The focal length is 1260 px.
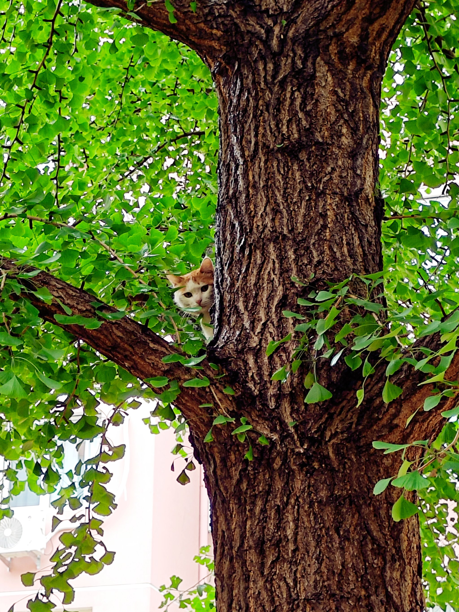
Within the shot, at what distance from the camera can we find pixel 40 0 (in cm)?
397

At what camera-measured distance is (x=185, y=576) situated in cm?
862

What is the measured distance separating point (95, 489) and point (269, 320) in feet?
1.66

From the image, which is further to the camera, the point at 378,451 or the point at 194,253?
the point at 194,253

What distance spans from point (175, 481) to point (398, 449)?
7434 mm

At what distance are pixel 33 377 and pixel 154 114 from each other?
244 cm

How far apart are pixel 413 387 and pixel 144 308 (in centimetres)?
91

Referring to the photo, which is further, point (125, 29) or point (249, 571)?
point (125, 29)

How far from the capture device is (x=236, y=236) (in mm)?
2609

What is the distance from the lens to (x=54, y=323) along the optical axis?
2305 millimetres

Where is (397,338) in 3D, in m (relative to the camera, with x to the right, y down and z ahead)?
(0.27, 0.05, 2.04)

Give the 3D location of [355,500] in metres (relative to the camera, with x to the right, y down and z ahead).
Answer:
(0.22, 0.34, 2.20)

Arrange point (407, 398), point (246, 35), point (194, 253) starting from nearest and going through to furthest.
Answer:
1. point (407, 398)
2. point (246, 35)
3. point (194, 253)

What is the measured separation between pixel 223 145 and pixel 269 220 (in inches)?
13.9

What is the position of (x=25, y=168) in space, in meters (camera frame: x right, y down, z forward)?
(-0.53, -0.36, 3.26)

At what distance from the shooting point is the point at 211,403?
2285mm

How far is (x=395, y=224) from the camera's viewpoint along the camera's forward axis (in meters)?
2.83

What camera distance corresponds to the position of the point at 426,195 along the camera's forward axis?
855 cm

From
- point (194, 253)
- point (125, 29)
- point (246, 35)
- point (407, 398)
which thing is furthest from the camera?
point (125, 29)

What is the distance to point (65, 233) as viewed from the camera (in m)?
2.41

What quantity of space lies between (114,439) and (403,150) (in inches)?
190

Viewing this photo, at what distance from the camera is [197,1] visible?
2621mm

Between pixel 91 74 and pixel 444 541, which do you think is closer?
pixel 91 74
